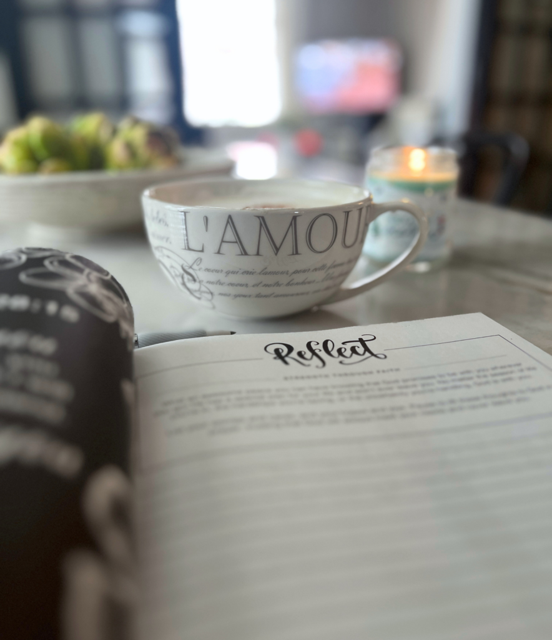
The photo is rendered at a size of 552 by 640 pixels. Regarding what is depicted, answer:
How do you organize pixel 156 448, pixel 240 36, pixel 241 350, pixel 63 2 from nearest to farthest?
1. pixel 156 448
2. pixel 241 350
3. pixel 63 2
4. pixel 240 36

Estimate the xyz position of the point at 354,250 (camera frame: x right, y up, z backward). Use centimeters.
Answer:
(5, 5, -34)

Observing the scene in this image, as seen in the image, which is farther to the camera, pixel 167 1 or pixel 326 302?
pixel 167 1

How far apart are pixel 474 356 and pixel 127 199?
0.39 metres

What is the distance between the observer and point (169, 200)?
0.37 m

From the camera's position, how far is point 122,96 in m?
2.21

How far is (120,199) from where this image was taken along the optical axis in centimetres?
52

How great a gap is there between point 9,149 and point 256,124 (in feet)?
9.12

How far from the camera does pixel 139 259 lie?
0.53 m

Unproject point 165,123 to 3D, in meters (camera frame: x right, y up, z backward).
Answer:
(-0.51, 0.92, -2.29)

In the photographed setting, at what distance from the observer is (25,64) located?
6.62 feet

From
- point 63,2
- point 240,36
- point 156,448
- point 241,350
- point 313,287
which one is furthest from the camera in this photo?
point 240,36

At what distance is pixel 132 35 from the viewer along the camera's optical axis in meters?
2.14

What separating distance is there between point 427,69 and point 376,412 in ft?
10.7

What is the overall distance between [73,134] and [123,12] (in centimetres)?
189

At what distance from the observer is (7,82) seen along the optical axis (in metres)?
2.00

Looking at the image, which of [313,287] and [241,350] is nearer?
[241,350]

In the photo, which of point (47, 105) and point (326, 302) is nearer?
point (326, 302)

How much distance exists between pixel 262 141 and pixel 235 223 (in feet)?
9.54

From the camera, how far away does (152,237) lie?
34 centimetres

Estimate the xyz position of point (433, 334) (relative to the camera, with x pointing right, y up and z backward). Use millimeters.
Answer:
(95, -9, -298)

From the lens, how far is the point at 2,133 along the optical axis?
1.78 meters

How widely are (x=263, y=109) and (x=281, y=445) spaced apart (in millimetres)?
3232
